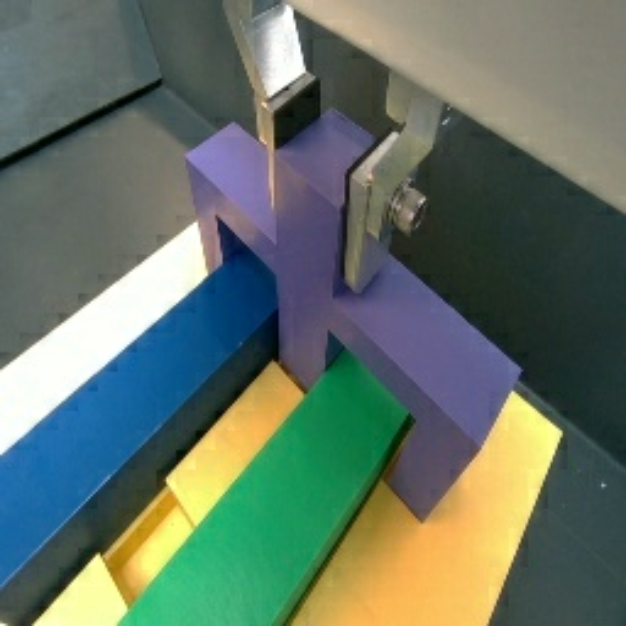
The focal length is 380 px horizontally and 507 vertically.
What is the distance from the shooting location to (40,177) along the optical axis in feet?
1.17

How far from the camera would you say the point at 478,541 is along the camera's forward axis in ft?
0.55

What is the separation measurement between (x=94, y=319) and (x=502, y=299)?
26.4cm

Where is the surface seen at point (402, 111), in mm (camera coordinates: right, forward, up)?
(28, 111, 44)

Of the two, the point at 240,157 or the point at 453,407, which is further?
the point at 240,157

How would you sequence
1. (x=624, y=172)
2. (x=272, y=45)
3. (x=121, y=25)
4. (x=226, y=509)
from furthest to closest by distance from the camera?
(x=121, y=25) → (x=226, y=509) → (x=272, y=45) → (x=624, y=172)

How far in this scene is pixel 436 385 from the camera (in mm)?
125

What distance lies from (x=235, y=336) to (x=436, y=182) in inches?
6.91

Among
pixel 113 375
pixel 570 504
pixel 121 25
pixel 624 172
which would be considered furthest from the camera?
pixel 121 25

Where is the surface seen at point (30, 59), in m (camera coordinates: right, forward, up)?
(-0.272, 0.374, 0.188)

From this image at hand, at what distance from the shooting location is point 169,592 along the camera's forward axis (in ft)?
0.42

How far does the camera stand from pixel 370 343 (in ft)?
0.44

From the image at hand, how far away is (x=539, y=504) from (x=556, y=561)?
2.4 cm

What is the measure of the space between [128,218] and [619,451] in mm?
393

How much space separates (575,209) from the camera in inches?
8.70

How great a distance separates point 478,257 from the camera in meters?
0.27

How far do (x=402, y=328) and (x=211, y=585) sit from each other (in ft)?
0.31

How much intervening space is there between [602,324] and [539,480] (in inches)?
3.91

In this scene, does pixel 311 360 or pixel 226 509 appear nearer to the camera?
pixel 226 509

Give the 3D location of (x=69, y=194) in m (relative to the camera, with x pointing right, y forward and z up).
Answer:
(-0.216, 0.346, 0.081)

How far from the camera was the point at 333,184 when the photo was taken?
0.394 ft

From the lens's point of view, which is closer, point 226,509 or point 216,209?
point 226,509

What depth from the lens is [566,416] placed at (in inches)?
10.20
